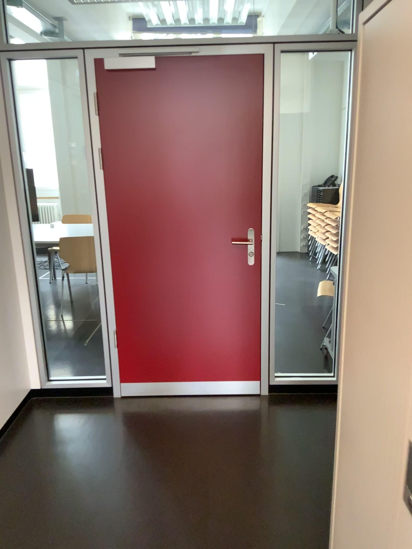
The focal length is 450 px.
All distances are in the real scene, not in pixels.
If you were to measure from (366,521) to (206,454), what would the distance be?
1485 mm

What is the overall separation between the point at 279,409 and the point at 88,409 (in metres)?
1.22

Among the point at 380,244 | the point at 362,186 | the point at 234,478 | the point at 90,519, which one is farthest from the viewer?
the point at 234,478

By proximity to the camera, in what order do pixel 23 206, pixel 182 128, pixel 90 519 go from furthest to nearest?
pixel 23 206
pixel 182 128
pixel 90 519

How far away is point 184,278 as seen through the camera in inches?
112

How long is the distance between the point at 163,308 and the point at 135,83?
1.35 m

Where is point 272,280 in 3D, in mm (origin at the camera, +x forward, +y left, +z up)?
(2801, -415, -77)

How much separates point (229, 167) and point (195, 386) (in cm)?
142

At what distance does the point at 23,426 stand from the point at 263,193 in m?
2.00

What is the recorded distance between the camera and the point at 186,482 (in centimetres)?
225

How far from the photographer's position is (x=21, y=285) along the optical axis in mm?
2838

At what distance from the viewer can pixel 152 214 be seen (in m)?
2.75

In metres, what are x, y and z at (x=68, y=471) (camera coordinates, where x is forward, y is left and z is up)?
(2.33, 0.70, -1.04)

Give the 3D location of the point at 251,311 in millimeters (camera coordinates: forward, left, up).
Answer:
(2877, -291, -269)

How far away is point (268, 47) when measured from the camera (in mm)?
2500

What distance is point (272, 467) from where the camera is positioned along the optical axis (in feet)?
7.66

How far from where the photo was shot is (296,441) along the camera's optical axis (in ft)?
8.34

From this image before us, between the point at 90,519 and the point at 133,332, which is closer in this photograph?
the point at 90,519

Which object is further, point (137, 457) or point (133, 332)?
point (133, 332)

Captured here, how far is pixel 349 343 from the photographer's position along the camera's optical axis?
4.09 feet

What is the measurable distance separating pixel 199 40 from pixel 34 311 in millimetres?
1916

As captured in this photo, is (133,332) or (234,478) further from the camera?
(133,332)

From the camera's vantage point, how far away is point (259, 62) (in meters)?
2.52
